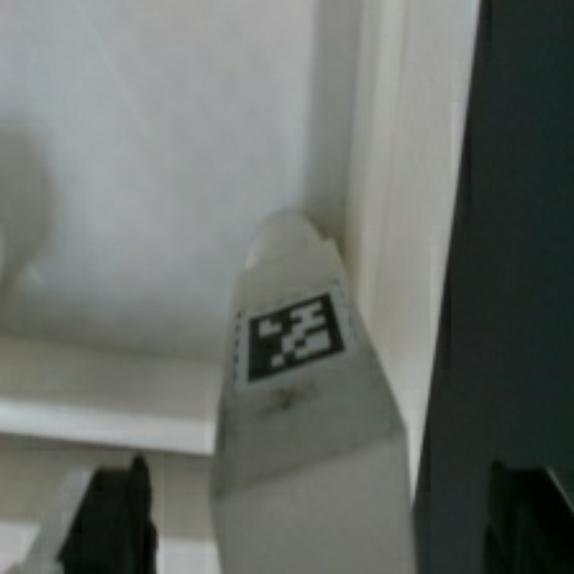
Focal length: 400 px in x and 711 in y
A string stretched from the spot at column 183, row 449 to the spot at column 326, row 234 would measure 65 mm.
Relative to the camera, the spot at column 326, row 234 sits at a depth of 148 mm.
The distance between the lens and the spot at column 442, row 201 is 121 mm.
